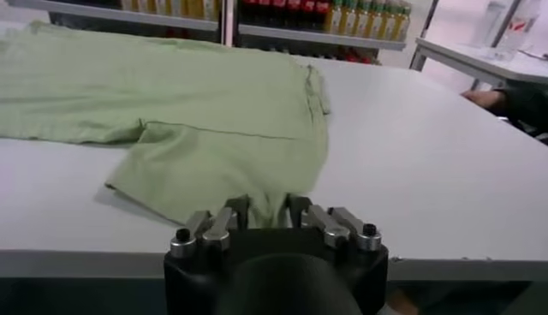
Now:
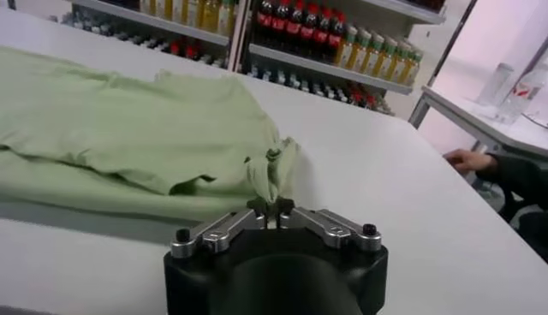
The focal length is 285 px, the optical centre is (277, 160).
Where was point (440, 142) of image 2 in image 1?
[436, 95]
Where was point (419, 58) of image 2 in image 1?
[409, 11]
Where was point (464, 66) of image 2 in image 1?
[453, 13]
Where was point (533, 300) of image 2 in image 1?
out of view
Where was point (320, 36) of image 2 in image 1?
[308, 5]
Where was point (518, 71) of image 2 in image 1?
[507, 8]
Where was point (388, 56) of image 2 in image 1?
[377, 14]
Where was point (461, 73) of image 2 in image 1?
[452, 21]
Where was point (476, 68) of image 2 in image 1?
[463, 15]
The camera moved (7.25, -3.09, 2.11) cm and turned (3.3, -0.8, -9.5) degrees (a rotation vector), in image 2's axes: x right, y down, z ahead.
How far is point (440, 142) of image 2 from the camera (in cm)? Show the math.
Match in image 1: (436, 95)
Lens distortion: small
Without the rotation = (436, 95) rotated by (-3.3, 0.8, 9.5) degrees = (447, 139)
Parallax in x = 447 - 440 = 7 px, too small to triangulate
Depth by eye ≈ 232.6 cm
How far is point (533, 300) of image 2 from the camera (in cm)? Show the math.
Match in image 1: out of view, so can't triangulate
Depth by eye ≈ 28.9 cm
